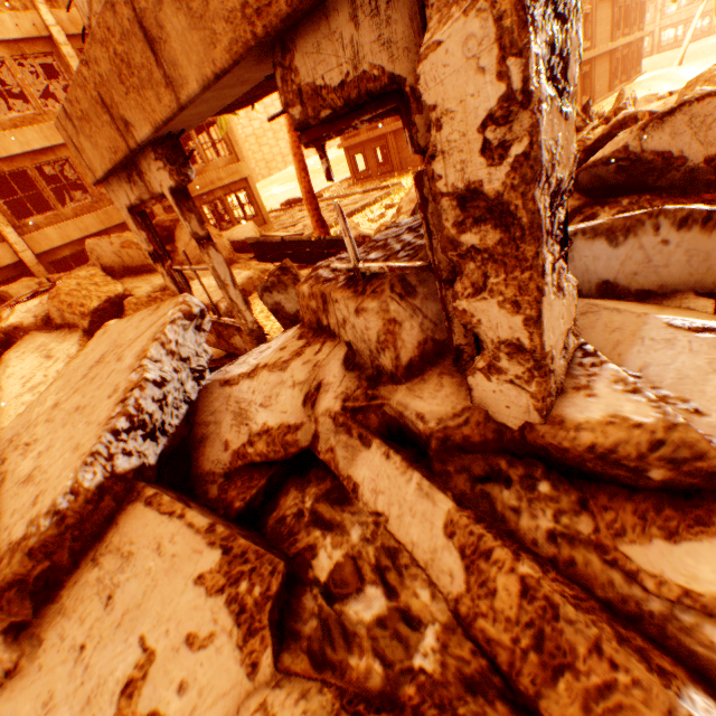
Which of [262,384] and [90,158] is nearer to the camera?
[262,384]

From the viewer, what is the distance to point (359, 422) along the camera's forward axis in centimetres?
237

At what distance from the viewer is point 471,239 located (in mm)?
1468

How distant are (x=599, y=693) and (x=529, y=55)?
2119 mm

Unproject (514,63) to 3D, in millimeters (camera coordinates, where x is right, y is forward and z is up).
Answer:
(453, 1038, 855)

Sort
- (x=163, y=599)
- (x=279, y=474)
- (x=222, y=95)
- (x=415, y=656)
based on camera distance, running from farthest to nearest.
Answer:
1. (x=279, y=474)
2. (x=222, y=95)
3. (x=163, y=599)
4. (x=415, y=656)

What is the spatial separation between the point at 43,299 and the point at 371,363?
12221mm

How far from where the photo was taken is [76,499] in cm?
225

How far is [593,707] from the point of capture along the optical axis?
1273 millimetres

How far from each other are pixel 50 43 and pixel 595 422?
19.7 m

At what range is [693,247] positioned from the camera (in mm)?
2930

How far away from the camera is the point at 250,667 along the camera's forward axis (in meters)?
1.74

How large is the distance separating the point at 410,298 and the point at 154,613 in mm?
2335

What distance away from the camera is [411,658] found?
1.61 metres

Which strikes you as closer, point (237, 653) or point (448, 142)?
point (448, 142)

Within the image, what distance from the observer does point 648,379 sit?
6.90 ft

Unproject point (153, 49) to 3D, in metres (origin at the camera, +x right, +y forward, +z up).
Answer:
(-1.24, 2.18, 1.87)

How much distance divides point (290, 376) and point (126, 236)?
11.3 m

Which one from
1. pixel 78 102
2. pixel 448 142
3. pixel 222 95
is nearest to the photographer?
pixel 448 142

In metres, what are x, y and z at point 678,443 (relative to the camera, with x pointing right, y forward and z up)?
(1.31, 1.46, -0.35)

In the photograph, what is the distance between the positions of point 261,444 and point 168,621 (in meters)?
1.13

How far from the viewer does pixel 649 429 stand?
1517 millimetres

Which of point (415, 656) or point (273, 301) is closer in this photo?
point (415, 656)
